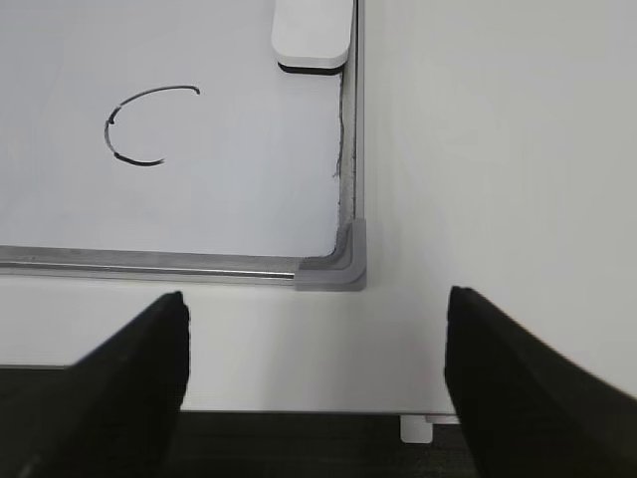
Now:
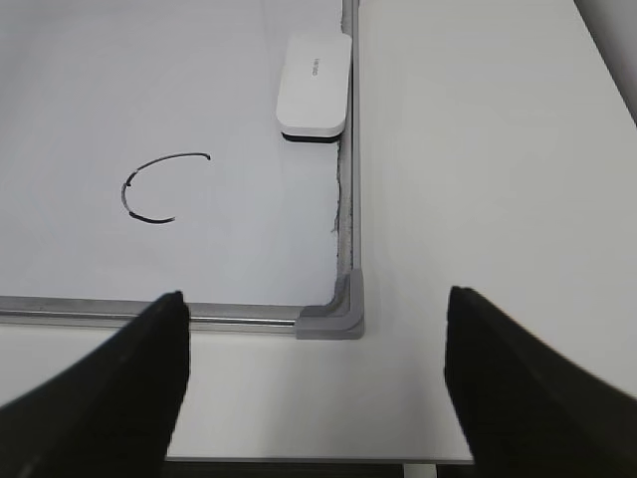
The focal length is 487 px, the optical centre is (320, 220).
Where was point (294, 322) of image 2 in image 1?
[293, 274]
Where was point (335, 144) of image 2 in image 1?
[338, 77]
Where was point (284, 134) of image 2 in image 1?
[281, 65]
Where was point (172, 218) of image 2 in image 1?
[161, 160]
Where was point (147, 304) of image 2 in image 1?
[139, 254]
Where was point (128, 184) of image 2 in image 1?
[112, 122]
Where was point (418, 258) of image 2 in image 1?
[425, 205]
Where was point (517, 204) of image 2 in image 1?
[533, 145]
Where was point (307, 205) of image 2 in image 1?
[306, 147]
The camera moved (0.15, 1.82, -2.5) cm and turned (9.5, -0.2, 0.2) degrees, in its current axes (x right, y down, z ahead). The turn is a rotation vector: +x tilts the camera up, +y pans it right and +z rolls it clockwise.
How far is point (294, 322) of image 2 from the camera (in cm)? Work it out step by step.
In image 1: (293, 274)
Lens distortion: small
With the camera's turn undone = (293, 274) rotated by (-9.5, 0.2, -0.2) degrees = (294, 358)
Shift in y = 358 - 322 = 36 px
Pixels from centre = 358 - 220 = 138 px
Depth = (focal length · move down - pixels from centre · move ahead) / shift = (487 · 1.82 - 138 · (-2.5)) / 36 = (886.34 - (-345)) / 36 = 1231.34 / 36 = 34.2 cm
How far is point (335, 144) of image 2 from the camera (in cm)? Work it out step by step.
In image 1: (338, 77)
Lens distortion: small
With the camera's turn undone = (338, 77) rotated by (-9.5, 0.2, -0.2) degrees = (339, 161)
Shift in y = 161 - 144 = 17 px
Pixels from centre = 161 - 220 = -59 px
Depth = (focal length · move down - pixels from centre · move ahead) / shift = (487 · 1.82 - (-59) · (-2.5)) / 17 = (886.34 - 147.5) / 17 = 738.84 / 17 = 43.5 cm
